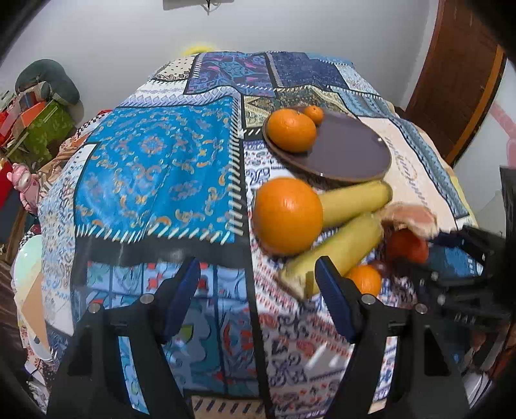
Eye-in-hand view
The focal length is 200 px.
If you stood where the camera is, facing the same way, which way, left or right, would you turn your head to look straight at the brown plate at (348, 151)?
Answer: right
Ignoring the half of the frame that the part of the brown plate at (348, 151) is missing from, which half remains to look at, left or right?
Answer: right
